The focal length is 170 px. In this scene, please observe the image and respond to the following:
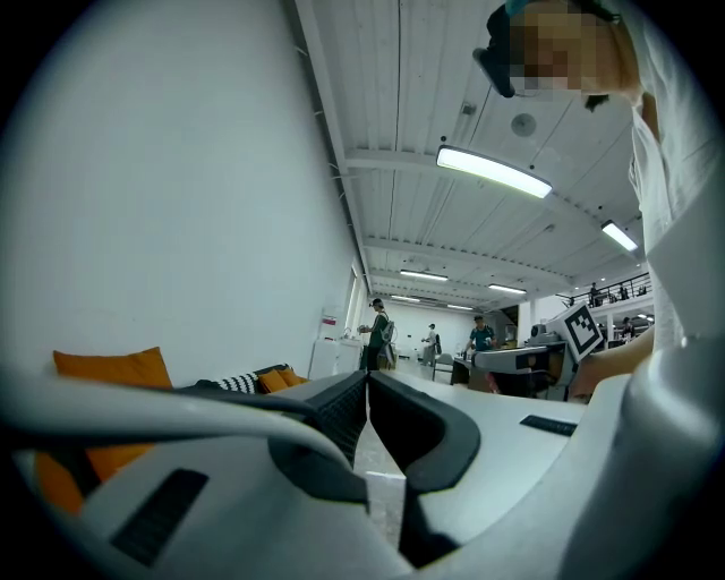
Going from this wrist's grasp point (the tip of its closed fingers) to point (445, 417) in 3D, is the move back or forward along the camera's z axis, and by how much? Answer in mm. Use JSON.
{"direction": "back", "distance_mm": 42}

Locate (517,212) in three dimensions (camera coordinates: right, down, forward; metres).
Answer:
(2.053, -1.037, 1.728)

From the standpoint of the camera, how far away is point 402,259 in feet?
12.791

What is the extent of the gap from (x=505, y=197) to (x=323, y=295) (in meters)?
2.577

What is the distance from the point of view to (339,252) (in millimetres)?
2426

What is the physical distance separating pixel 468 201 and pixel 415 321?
3754mm

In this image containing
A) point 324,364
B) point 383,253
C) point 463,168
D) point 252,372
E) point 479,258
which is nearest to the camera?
point 252,372

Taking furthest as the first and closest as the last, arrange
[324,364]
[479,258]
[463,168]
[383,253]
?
[383,253], [479,258], [324,364], [463,168]

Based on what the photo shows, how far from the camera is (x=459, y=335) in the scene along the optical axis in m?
4.787

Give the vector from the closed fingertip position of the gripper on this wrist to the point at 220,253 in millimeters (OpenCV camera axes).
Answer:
(-670, -220, 532)

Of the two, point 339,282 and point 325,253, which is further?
point 339,282

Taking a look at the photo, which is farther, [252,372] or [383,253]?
[383,253]

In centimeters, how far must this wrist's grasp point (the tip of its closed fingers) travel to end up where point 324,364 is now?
202.9

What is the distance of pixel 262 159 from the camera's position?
2.390ft

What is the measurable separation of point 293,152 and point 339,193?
1.071m

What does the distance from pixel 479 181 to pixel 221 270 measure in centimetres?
219.7

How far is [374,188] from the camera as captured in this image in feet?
6.643

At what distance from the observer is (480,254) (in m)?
2.972

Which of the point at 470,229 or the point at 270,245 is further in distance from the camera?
the point at 470,229

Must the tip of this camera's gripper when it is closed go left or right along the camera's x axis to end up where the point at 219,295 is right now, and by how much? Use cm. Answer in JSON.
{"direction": "left", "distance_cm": 69.5}

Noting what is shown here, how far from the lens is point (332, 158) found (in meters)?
1.566

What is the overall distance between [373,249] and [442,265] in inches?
65.55

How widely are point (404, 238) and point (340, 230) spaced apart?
4.360 feet

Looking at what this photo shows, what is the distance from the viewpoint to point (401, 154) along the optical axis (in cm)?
142.1

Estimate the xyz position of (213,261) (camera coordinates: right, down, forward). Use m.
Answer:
(-0.672, -0.126, 0.612)

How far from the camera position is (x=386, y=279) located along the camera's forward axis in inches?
183.25

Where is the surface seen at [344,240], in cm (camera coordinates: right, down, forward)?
(-30.6, -76.7, 262.3)
